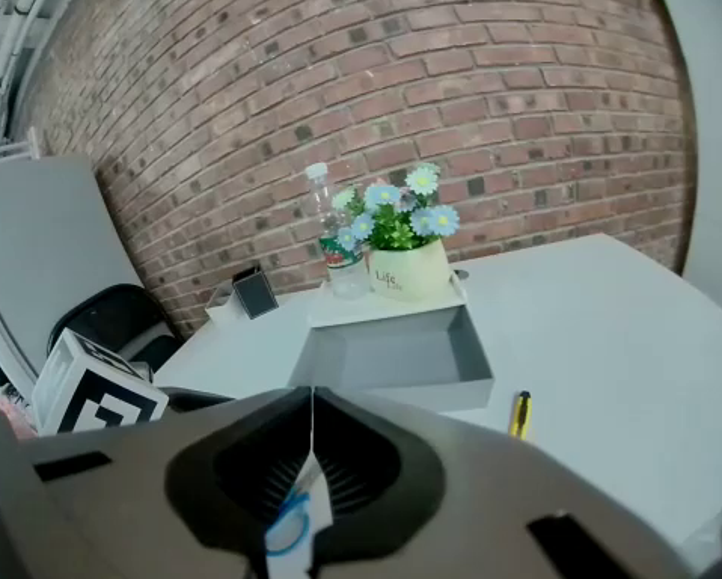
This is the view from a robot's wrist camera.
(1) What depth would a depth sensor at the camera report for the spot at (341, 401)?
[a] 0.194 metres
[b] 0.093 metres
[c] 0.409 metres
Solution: b
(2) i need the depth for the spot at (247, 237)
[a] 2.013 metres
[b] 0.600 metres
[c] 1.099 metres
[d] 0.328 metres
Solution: b
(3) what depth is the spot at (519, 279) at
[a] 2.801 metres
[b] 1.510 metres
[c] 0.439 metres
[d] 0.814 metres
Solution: c
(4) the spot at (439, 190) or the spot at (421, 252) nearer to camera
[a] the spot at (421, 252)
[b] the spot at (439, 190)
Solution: a
